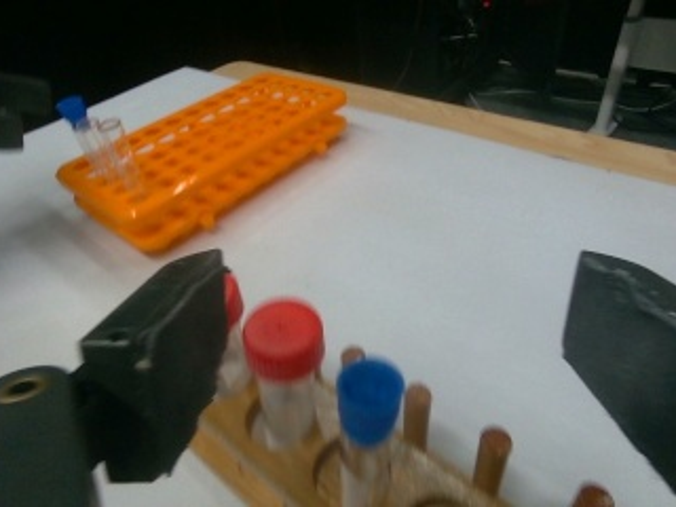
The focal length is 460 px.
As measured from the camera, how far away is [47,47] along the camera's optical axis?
108.8 cm

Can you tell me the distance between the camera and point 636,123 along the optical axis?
1649 millimetres

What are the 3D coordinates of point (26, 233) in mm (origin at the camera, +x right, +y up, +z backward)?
(-271, 18, -404)

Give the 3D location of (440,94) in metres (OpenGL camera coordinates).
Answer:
(0.402, 0.624, -1.780)

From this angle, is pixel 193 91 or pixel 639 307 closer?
pixel 639 307

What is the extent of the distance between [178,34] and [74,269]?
1.247m

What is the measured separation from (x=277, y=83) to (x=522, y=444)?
1.338ft

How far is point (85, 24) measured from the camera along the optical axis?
45.10 inches

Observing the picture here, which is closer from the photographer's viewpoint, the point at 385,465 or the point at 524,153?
the point at 385,465

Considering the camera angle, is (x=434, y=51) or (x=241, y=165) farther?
(x=434, y=51)

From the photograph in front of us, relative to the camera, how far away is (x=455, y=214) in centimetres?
35.7

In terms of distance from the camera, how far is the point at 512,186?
14.86 inches

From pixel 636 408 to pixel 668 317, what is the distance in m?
0.017

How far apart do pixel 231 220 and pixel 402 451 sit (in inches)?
11.15

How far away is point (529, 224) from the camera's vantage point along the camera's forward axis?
1.111 ft

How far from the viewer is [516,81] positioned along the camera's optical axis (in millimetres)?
2044

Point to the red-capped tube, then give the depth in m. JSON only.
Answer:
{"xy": [286, 360], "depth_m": 0.112}

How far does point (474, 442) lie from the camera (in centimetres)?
22.2
